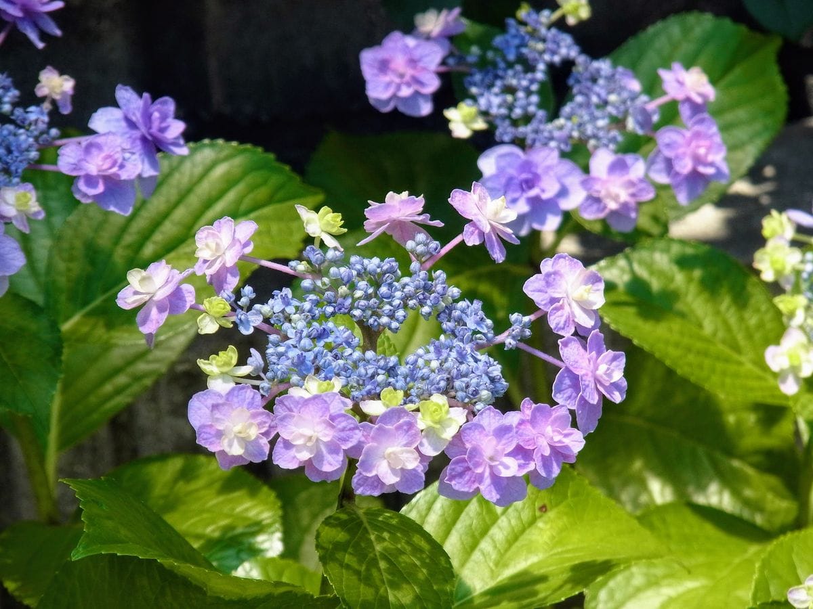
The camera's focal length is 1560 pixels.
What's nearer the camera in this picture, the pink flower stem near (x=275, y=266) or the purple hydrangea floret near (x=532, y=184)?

the pink flower stem

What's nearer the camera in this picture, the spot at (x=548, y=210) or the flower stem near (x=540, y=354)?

the flower stem near (x=540, y=354)

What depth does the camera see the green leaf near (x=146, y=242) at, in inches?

26.0 inches

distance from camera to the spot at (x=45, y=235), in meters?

0.678 meters

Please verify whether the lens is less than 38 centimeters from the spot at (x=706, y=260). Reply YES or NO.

NO

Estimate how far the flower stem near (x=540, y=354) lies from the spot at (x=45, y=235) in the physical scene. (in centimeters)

26.9 centimeters

